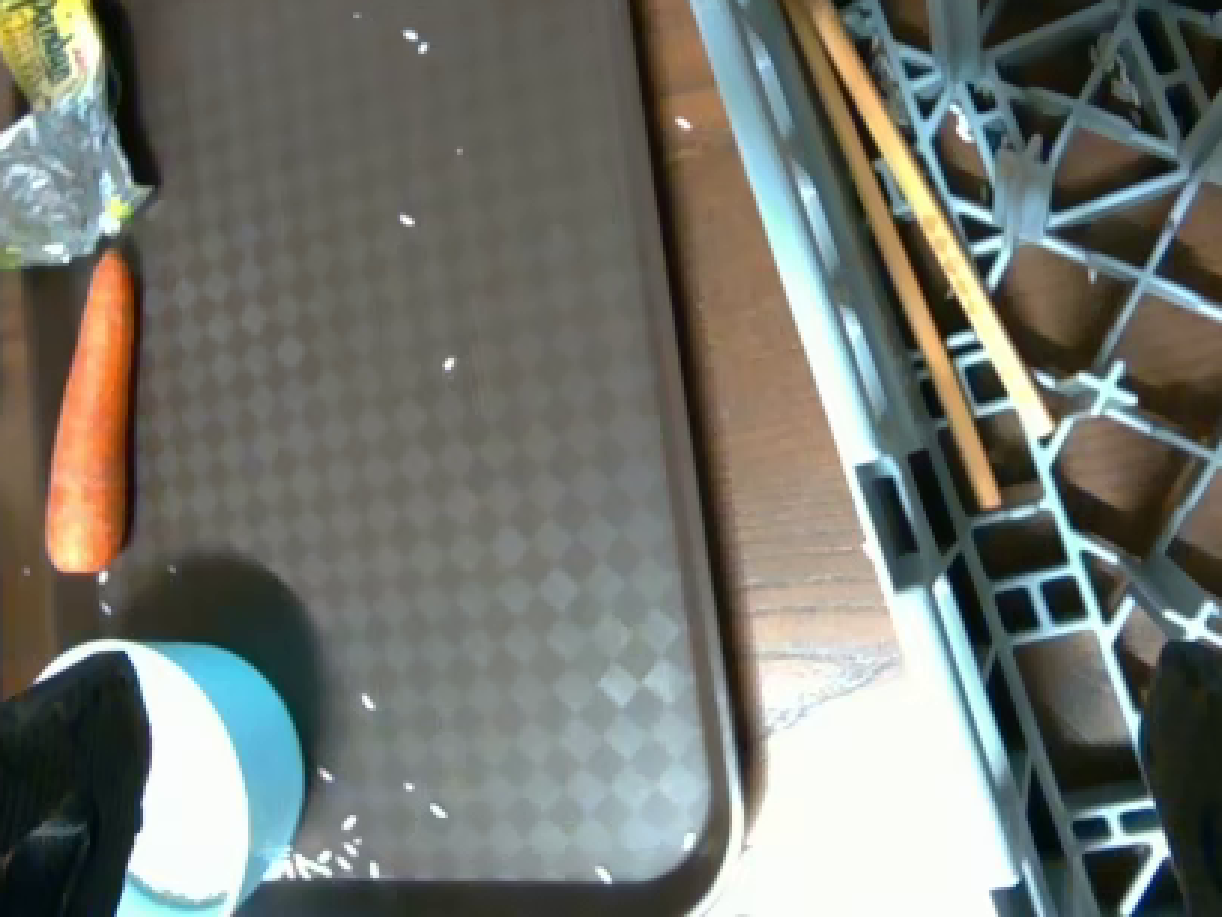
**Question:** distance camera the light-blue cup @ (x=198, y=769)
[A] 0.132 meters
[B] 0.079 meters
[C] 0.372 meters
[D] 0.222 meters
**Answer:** C

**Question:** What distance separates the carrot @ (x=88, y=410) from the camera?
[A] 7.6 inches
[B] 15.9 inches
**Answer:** B

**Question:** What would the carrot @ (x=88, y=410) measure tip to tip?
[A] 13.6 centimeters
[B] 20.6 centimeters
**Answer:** A

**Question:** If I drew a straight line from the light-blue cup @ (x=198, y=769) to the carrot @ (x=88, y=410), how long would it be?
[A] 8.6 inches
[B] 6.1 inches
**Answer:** B

